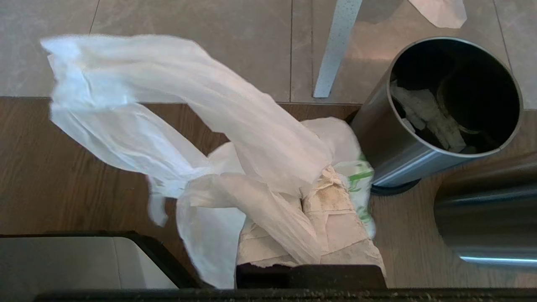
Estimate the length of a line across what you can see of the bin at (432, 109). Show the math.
Actual size ≈ 19.9 cm
Opposite edges: (406, 47), (455, 164)
Apparent size = √((455 − 406)² + (164 − 47)²) = 127 px
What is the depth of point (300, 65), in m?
0.764
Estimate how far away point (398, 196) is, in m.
0.661
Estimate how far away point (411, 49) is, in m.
0.440
